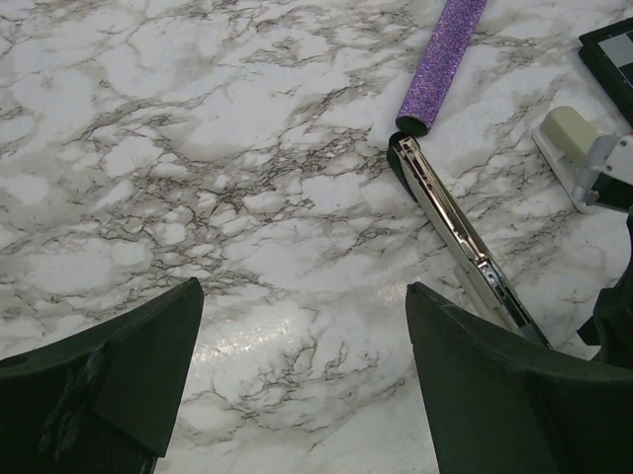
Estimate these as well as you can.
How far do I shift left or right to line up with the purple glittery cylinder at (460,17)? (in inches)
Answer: right: 6.1in
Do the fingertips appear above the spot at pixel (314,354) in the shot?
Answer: yes
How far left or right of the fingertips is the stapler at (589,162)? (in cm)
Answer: right: 14.8cm
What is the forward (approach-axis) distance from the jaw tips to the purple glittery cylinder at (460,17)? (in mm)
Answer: 359mm
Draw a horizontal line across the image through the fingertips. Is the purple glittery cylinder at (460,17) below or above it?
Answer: above
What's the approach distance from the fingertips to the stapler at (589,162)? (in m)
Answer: 0.078m
